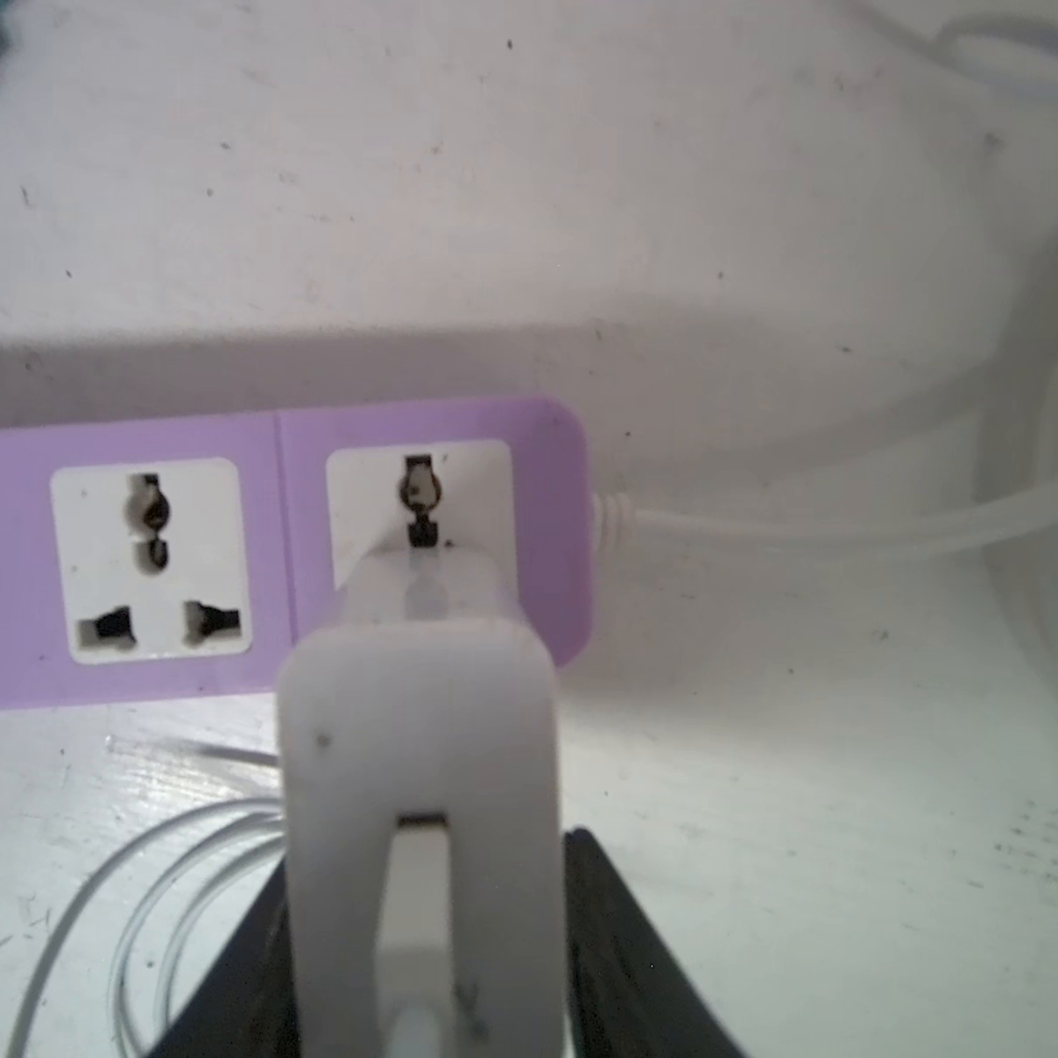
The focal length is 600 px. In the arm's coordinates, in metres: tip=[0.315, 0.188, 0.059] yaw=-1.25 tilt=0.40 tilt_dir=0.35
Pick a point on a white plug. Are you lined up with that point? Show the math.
White plug: pixel (418, 733)
Spot straight below the gripper: (438, 859)
Gap right in the image ≈ -0.001 m
Gap up in the image ≈ 0.033 m
Image right, in the arm's axes = (cos(yaw), sin(yaw)) = (cos(-1.25), sin(-1.25)) = (0.315, -0.949)
Image up, in the arm's axes = (-sin(yaw), cos(yaw)) = (0.949, 0.315)
Move = gap right × image right + gap up × image up = -0.001 × (0.315, -0.949) + 0.033 × (0.949, 0.315) = (0.031, 0.011) m
Goal = tip + move = (0.315, 0.188) + (0.031, 0.011) = (0.346, 0.199) m
Length of the move = √(0.031² + 0.011²) = 0.033 m
Lined up (within 0.02 m)? 0.033 ≥ 0.02, so no
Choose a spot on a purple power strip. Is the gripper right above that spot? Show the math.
Purple power strip: pixel (14, 631)
Spot straight below the gripper: (438, 859)
Gap right in the image ≈ -0.078 m
Gap up in the image ≈ 0.030 m
Image right, in the arm's axes = (cos(yaw), sin(yaw)) = (cos(-1.25), sin(-1.25)) = (0.315, -0.949)
Image up, in the arm's axes = (-sin(yaw), cos(yaw)) = (0.949, 0.315)
Move = gap right × image right + gap up × image up = -0.078 × (0.315, -0.949) + 0.030 × (0.949, 0.315) = (0.004, 0.083) m
Goal = tip + move = (0.315, 0.188) + (0.004, 0.083) = (0.319, 0.271) m
Length of the move = √(0.004² + 0.083²) = 0.083 m
Lined up (within 0.02 m)? 0.083 ≥ 0.02, so no
